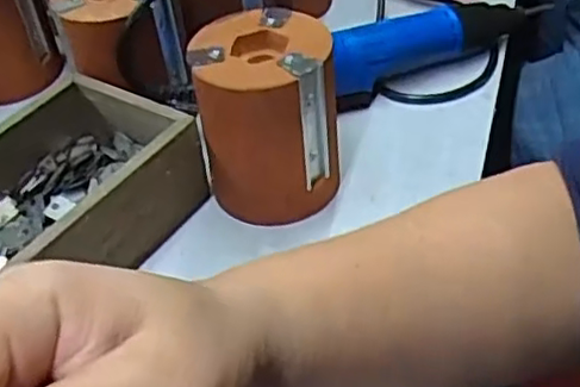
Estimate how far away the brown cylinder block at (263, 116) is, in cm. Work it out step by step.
Edge pixels: (263, 8), (263, 225)
Real size ≈ 12.6 cm
Size in the image = 225 - 8 = 217 px
Focal length ≈ 760 px
Depth = focal length × real size / size in the image = 760 × 12.6 / 217 = 44.1 cm
